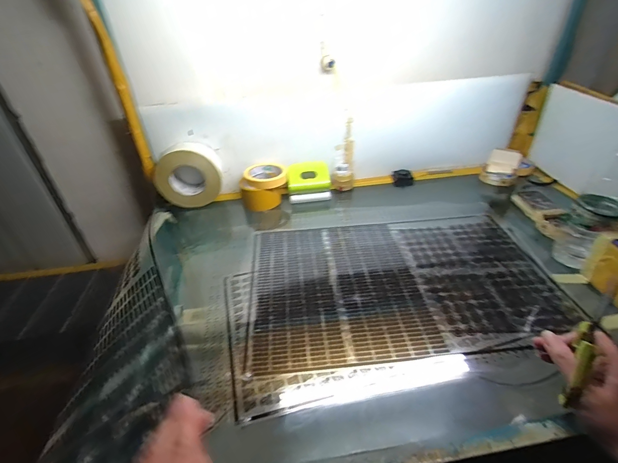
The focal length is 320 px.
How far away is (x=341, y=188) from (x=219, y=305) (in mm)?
455

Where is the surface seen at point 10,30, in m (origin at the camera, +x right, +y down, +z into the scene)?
(-0.608, -0.410, 0.656)

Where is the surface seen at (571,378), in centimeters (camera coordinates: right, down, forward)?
(28.4, 15.9, 34.8)

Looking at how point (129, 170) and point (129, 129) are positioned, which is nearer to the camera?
point (129, 129)

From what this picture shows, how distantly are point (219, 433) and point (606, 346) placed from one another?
1.532ft

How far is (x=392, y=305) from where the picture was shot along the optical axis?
1.684ft

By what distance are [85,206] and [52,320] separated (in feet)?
1.00

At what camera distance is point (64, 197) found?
0.86 metres

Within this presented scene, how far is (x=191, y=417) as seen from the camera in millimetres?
261

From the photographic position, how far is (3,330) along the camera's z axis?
81.8 centimetres

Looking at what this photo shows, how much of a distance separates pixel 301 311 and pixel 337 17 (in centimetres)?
113.0

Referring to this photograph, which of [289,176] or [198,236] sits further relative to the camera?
[198,236]

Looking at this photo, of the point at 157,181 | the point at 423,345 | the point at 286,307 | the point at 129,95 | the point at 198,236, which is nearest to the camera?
the point at 423,345

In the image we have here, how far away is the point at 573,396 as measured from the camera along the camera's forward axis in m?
0.34

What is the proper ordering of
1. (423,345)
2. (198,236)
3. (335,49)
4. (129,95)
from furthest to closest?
(335,49) > (198,236) > (129,95) > (423,345)

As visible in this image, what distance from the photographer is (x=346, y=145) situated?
82.0 centimetres

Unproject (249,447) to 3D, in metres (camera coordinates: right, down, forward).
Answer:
(-0.078, 0.284, 0.424)

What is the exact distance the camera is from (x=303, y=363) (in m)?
0.43

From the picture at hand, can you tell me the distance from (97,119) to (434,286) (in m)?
0.83

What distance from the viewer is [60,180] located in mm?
836

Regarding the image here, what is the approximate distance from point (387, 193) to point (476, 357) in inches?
20.21

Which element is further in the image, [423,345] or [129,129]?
[129,129]

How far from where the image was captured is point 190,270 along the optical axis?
3.188 feet
